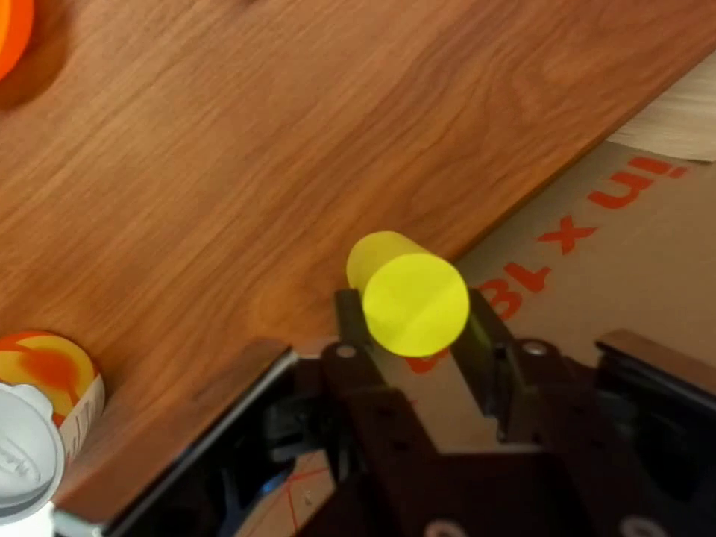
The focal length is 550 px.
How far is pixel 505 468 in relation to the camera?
94 millimetres

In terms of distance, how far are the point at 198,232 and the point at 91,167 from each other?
0.06 meters

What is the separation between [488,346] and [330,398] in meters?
0.05

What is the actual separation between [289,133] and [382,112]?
45 mm

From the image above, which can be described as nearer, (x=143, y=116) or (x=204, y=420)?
(x=204, y=420)

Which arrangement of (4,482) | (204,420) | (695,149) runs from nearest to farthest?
(204,420), (4,482), (695,149)

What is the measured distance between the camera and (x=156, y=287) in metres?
0.26

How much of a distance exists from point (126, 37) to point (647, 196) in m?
0.25

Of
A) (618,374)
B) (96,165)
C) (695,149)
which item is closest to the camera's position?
(618,374)

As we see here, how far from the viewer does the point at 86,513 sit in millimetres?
77

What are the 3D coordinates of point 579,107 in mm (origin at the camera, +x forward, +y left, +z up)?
(268, -104, 77)

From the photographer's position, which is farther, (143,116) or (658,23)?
(658,23)

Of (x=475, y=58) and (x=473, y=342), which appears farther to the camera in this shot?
(x=475, y=58)

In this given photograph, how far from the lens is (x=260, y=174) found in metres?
0.26

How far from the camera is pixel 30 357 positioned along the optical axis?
23.0 centimetres

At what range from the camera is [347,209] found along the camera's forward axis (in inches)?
10.45

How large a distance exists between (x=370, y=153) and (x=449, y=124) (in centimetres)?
3.9

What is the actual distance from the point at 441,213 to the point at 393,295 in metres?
0.13

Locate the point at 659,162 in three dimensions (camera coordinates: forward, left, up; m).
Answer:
(0.280, -0.147, 0.052)

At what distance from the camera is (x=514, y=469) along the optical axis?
9.4 cm

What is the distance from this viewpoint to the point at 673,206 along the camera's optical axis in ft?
0.83

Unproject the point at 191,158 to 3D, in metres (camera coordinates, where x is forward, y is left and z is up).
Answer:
(0.250, 0.078, 0.051)

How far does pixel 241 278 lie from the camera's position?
10.49 inches
